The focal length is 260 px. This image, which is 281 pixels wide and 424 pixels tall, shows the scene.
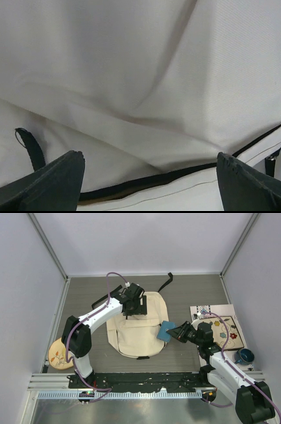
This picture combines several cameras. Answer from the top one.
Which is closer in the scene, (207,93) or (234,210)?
(234,210)

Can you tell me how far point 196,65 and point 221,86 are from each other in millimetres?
24

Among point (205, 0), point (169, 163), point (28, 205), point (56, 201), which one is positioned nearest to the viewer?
point (28, 205)

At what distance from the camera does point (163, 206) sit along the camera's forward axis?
0.200 metres

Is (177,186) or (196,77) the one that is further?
(177,186)

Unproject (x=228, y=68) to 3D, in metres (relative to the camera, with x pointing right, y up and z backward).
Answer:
(0.057, 0.023, -0.162)

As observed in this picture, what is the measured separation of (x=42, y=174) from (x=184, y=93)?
0.094 metres

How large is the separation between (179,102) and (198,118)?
0.73 inches

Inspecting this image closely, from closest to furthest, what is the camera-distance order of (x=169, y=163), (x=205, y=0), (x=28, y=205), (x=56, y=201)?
(x=28, y=205), (x=56, y=201), (x=205, y=0), (x=169, y=163)

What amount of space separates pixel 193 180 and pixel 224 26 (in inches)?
4.18

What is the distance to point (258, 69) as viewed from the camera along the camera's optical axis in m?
0.169

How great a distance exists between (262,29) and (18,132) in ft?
0.540

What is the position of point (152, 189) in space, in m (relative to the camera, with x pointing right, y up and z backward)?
(0.009, -0.058, -0.174)

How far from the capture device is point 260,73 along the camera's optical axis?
0.563ft

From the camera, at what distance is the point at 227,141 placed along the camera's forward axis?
0.183 metres

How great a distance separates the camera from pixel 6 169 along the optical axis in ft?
0.538

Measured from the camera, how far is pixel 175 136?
167 millimetres

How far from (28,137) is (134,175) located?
7.5 centimetres

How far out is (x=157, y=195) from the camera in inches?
7.09

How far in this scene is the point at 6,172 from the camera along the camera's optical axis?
6.48 inches

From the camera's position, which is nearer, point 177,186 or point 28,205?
point 28,205

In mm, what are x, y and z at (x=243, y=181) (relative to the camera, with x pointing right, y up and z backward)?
(43, -31, -101)

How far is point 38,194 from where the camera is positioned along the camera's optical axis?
90 mm
